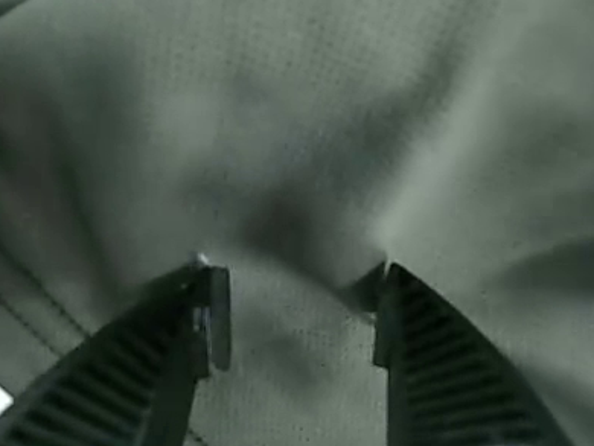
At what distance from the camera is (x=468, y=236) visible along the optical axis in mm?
130

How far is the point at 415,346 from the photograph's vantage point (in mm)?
104

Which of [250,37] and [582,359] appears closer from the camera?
[250,37]

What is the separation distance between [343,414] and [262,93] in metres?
0.080

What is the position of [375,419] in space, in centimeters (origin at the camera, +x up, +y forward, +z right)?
(-4.2, 15.2, 1.6)

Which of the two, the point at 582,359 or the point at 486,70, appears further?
the point at 582,359

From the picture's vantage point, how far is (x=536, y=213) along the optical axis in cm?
12.9

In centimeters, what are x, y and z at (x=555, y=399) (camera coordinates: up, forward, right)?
(-3.7, 15.3, 5.4)

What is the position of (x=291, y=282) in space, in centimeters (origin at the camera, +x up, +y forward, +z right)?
(-1.1, 12.9, -0.1)

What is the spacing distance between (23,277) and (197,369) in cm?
3.3

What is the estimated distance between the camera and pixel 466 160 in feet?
0.383

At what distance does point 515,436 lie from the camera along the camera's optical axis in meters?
0.087

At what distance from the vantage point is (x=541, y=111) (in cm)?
11.3

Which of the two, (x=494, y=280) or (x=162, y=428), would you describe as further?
(x=494, y=280)

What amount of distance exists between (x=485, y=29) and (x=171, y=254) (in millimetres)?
62

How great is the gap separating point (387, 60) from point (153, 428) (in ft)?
0.199

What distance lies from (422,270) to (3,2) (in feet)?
0.279

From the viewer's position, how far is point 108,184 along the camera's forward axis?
4.16 inches

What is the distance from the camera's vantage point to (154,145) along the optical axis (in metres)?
0.100

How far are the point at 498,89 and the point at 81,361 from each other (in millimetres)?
74

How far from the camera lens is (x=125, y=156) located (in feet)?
0.332
